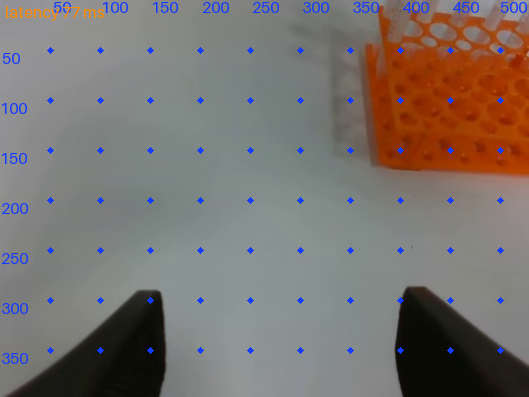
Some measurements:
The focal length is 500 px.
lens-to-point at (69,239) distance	0.396 meters
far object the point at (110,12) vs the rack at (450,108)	the point at (110,12)
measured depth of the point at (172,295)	0.383 meters
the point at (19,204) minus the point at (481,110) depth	-0.078 meters
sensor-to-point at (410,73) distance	0.500 meters
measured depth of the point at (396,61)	0.504 meters
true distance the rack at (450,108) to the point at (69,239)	0.361 meters
